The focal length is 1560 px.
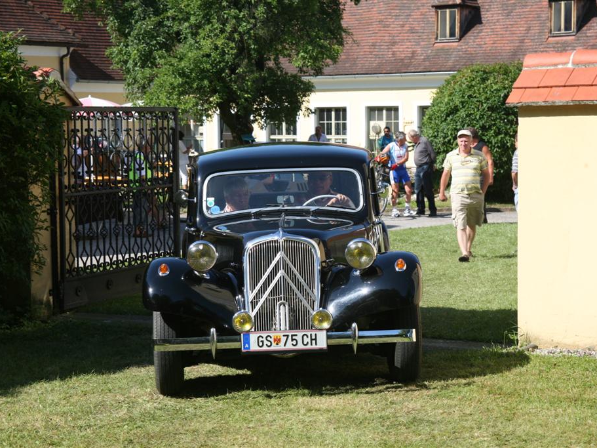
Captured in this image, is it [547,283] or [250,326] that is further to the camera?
[547,283]

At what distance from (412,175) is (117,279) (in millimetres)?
28506

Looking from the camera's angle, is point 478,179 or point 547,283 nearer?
point 547,283

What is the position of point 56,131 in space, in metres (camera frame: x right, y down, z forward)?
(-2.19, -0.84, 14.06)

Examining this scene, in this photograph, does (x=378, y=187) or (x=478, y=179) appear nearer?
(x=378, y=187)

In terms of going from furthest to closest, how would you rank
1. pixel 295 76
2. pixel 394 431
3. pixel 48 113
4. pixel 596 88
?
pixel 295 76 > pixel 48 113 > pixel 596 88 > pixel 394 431

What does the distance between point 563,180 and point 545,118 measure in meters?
0.51

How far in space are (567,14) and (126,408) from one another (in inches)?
1499

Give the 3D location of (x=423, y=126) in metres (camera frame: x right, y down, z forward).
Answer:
(3.28, -2.57, 40.95)

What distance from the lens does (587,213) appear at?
1199 cm

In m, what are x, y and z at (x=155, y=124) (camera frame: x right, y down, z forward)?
(-1.61, -1.11, 17.51)

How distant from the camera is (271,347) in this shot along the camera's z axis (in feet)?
33.0

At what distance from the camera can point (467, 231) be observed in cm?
2080

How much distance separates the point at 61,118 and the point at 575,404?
6151 millimetres

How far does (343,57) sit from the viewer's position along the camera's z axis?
172ft

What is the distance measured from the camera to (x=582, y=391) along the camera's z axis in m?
10.4

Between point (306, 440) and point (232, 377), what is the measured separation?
8.68 feet

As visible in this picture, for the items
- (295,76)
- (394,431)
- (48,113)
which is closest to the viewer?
(394,431)

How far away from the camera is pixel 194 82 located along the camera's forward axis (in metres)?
35.7

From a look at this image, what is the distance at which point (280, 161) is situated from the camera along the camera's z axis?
12.4 meters

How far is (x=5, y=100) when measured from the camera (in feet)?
43.6

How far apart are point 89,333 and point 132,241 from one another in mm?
5049

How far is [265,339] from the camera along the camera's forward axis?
33.0 ft
